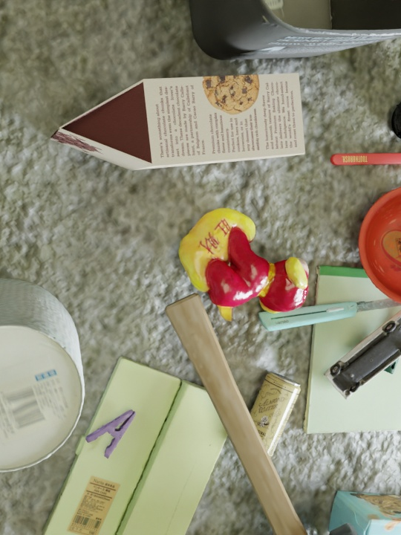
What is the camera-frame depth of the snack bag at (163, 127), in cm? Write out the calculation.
Edges: (52, 137), (303, 119)
True span across the view ≈ 22.2 cm
Apparent span = √((303 - 52)² + (137 - 119)²) = 252 px
Focal length ≈ 680 px
Depth = focal length × true span / apparent span = 680 × 22.2 / 252 = 59.9 cm
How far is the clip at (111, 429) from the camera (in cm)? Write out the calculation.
Edges: (134, 411), (105, 457)
True span across the view ≈ 5.1 cm
Apparent span = √((134 - 105)² + (457 - 411)²) = 54 px
Depth = focal length × true span / apparent span = 680 × 5.1 / 54 = 64.2 cm
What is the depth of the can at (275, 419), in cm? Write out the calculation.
Edges: (299, 384), (268, 455)
True span across the view ≈ 7.9 cm
Apparent span = √((299 - 268)² + (455 - 384)²) = 77 px
Depth = focal length × true span / apparent span = 680 × 7.9 / 77 = 69.8 cm
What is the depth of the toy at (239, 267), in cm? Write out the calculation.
Edges: (195, 224), (300, 307)
True span across the view ≈ 13.0 cm
Apparent span = √((300 - 195)² + (307 - 224)²) = 134 px
Depth = focal length × true span / apparent span = 680 × 13.0 / 134 = 66.0 cm
